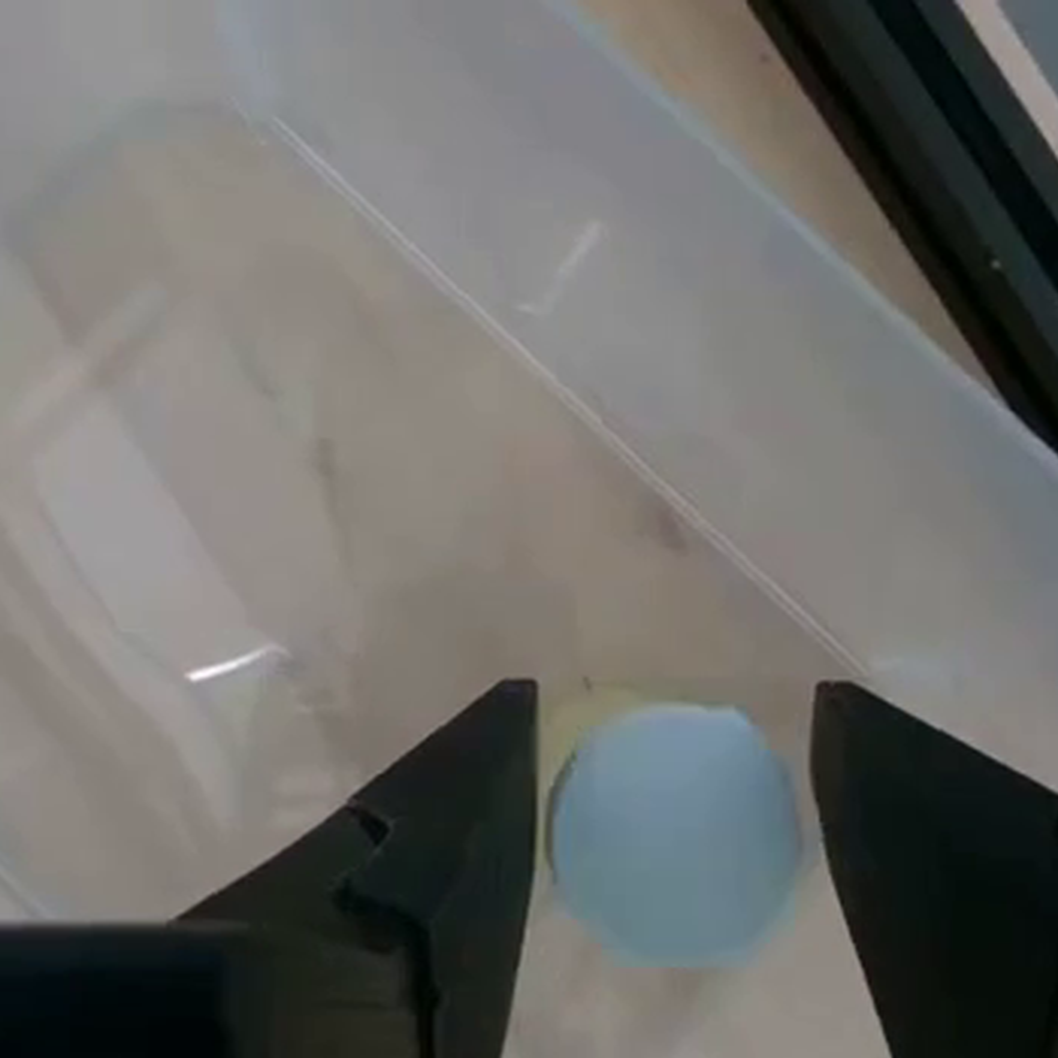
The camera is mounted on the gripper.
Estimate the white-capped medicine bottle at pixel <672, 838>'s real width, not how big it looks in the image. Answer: ~2.5cm.
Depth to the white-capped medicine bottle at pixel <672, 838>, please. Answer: ~9.4cm.
